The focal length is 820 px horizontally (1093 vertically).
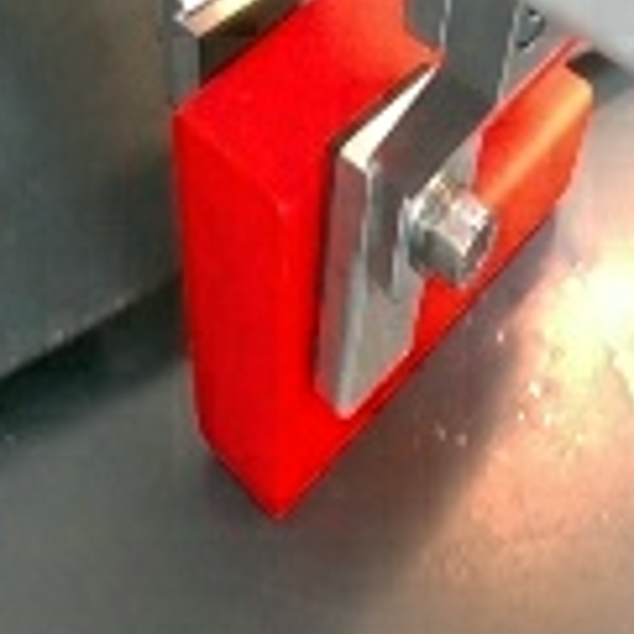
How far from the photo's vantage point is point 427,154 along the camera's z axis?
0.113 meters

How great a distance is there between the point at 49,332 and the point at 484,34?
0.106 m

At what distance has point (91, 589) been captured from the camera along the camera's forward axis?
155 millimetres

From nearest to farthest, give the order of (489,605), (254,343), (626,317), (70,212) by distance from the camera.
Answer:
(254,343)
(489,605)
(70,212)
(626,317)

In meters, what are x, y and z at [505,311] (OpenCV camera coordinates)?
(0.043, 0.000, 0.197)

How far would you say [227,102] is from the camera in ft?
0.411

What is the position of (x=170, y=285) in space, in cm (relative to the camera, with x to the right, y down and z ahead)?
(-3.5, -0.5, 19.6)

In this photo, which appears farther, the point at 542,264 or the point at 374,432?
the point at 542,264

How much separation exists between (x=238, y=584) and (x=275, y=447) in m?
0.024

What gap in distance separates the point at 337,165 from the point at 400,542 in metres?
0.070

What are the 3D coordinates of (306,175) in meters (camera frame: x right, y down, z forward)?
(-0.002, -0.015, 0.119)

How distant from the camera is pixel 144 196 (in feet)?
0.601

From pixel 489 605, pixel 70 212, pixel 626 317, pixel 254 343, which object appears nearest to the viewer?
pixel 254 343

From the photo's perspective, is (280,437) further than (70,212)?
No

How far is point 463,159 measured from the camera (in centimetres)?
11.5

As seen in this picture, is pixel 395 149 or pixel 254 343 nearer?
pixel 395 149

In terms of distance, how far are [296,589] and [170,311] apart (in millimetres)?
62

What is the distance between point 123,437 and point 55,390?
1.9 centimetres

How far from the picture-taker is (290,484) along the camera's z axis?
15.6 centimetres

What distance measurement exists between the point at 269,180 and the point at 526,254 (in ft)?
0.350

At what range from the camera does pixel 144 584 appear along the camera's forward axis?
0.156 m

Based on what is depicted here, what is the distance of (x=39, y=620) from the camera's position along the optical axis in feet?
0.493

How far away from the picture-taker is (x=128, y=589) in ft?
0.508
